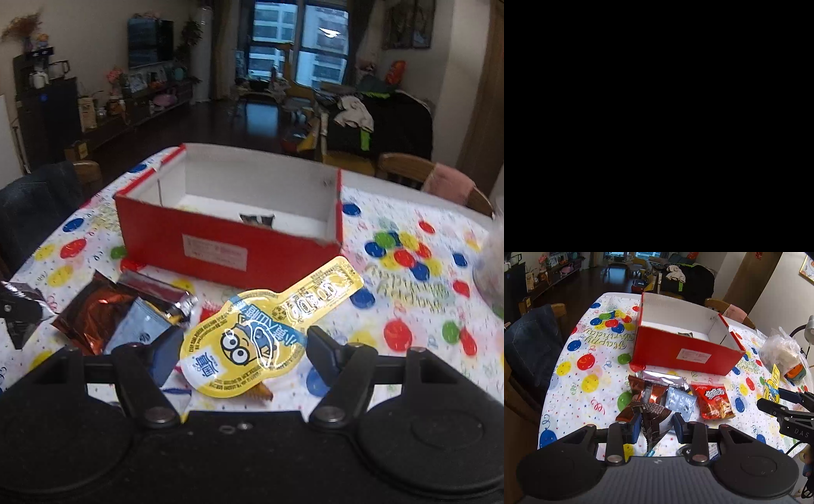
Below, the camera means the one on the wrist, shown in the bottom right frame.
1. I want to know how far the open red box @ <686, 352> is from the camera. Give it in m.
0.322 m
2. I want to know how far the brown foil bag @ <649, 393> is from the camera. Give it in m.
0.250 m
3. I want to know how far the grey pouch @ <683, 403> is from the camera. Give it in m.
0.280 m
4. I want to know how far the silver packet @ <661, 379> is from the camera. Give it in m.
0.317 m
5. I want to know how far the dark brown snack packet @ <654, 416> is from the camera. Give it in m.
0.135 m
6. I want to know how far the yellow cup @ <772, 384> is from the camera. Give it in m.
0.198 m
